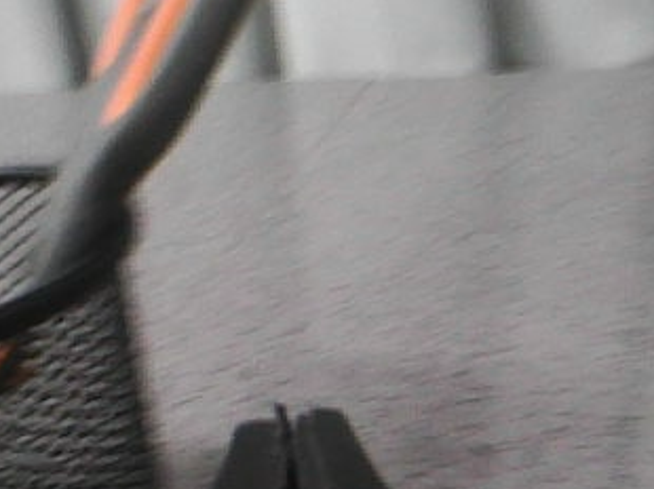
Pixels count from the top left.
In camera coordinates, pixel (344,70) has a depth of 64cm.
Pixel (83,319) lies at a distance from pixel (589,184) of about 29cm.
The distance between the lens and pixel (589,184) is 44cm.
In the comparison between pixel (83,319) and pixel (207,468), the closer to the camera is pixel (83,319).
